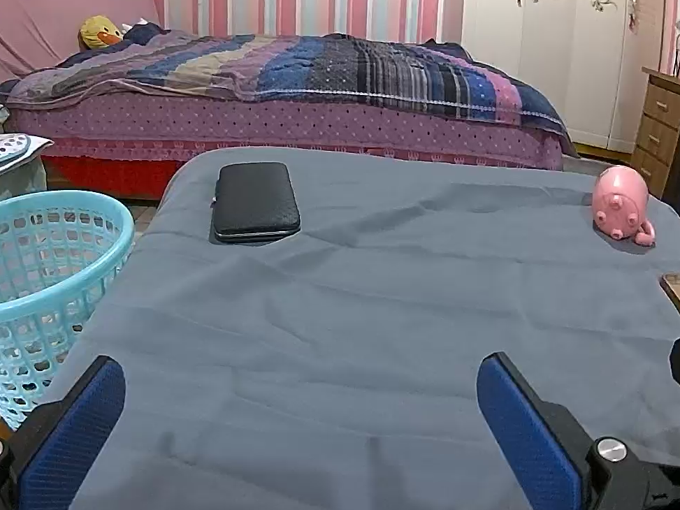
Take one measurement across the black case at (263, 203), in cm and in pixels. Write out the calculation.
True span ≈ 8.5 cm
Edges: (212, 203), (296, 203)
Apparent span = 296 - 212 = 84 px
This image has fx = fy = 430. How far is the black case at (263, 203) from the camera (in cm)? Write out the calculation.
Depth = focal length * true span / apparent span = 430 * 8.5 / 84 = 43.5 cm
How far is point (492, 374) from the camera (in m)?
0.101
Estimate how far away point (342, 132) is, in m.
1.309
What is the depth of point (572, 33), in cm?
215.8
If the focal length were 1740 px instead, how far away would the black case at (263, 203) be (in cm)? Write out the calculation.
Depth = focal length * true span / apparent span = 1740 * 8.5 / 84 = 176.1 cm
